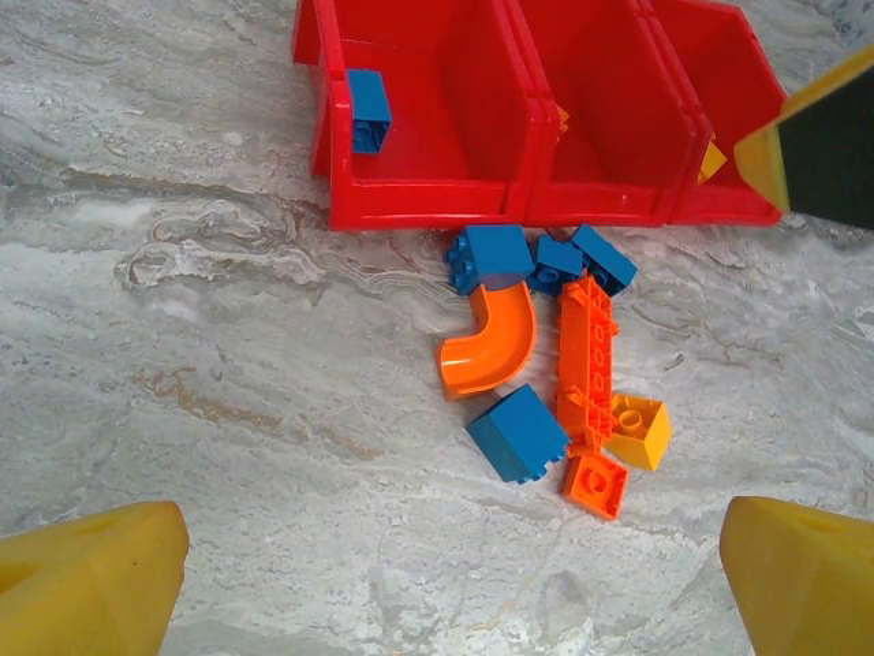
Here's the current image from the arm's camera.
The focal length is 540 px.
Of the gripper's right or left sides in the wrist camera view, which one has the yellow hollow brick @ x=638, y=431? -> right
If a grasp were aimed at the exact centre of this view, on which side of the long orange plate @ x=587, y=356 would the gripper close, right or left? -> left
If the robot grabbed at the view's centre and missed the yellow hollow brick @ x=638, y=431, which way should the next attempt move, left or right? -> right
